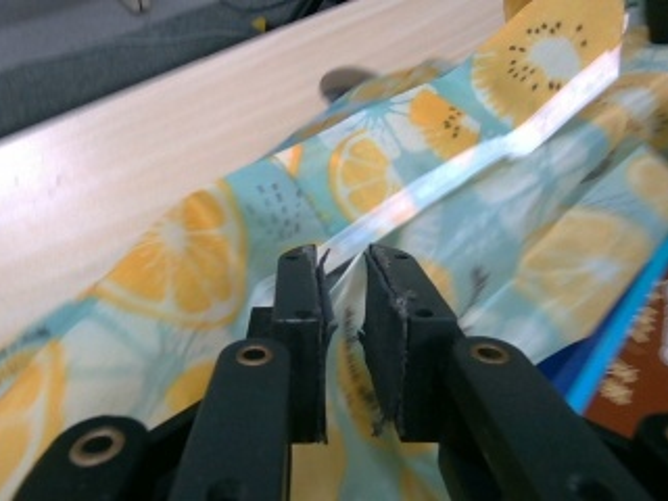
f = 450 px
> Give me the range from the camera to the surface at 224,401. I need it in cm.
5.9cm
> The surface at 499,397: less than 10cm from camera?
yes
> How much farther off is the surface at 51,184 than the surface at 437,220? I need it in cm.
8.1cm
